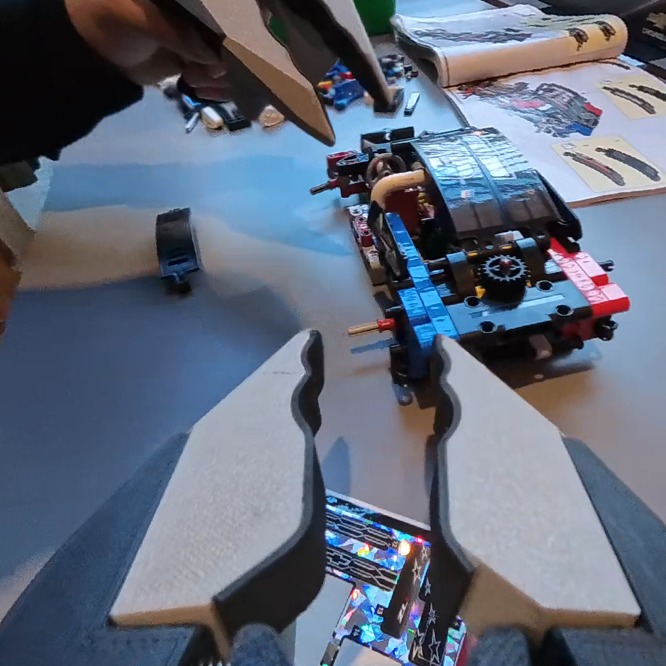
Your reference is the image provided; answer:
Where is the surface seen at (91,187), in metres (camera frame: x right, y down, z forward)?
(-0.204, -0.119, 0.452)

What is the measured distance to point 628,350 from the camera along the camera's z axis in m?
0.221

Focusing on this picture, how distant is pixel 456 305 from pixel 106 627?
16.5 centimetres

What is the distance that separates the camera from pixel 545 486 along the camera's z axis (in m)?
0.076

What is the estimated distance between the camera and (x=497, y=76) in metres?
0.503

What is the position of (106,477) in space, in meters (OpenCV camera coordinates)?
(-0.100, 0.068, 0.218)

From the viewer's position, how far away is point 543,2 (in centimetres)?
70.8

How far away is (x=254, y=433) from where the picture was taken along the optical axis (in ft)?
0.309

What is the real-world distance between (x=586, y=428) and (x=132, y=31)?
31.8 cm

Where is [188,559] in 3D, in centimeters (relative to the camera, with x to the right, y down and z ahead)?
(-2.1, 3.4, 6.8)

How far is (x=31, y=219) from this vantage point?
5.034ft

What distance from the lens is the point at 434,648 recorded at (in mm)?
142

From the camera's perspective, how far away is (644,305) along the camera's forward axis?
24.3 cm

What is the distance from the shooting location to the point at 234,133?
1.632 ft
